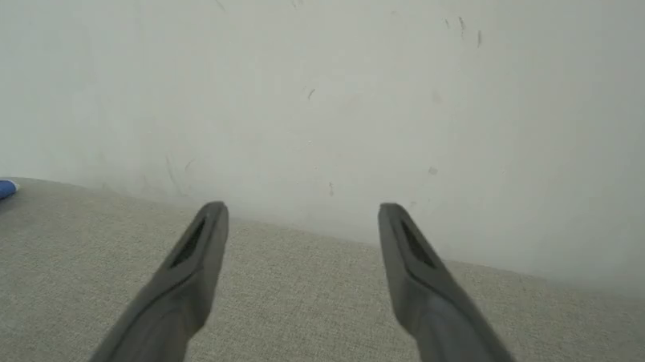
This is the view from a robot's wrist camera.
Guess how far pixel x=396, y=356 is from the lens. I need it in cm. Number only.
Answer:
27.4
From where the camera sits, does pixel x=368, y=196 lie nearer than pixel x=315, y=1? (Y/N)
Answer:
N
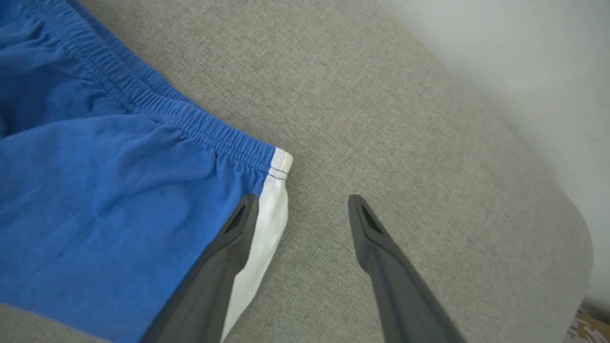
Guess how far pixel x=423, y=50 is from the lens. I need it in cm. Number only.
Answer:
22.1
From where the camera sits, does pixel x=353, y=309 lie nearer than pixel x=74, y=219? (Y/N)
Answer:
N
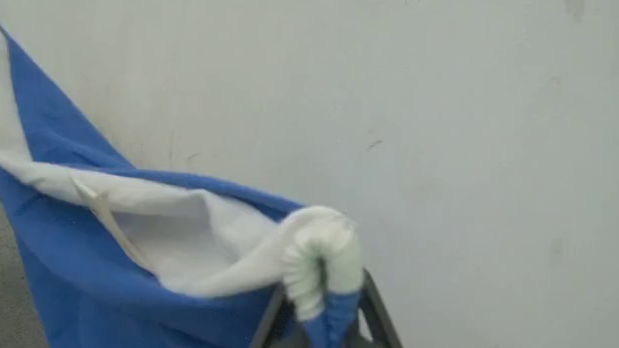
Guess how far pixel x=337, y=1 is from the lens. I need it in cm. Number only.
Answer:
33.7
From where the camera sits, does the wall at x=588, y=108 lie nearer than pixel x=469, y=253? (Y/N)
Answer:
Y
